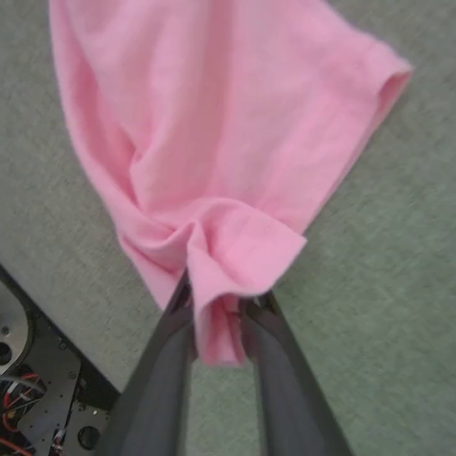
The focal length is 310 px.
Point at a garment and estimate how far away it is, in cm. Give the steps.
Location: (229, 95)
Edges: (54, 57), (317, 213)
Size in pixels = √((317 − 54)² + (213 − 57)²) = 306 px
True size ≈ 11.7 cm
Distance from the camera = focal length × true size / size in pixels = 310 × 11.7 / 306 = 11.9 cm
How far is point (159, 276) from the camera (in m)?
0.120
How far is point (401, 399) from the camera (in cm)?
11.3
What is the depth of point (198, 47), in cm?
11.3
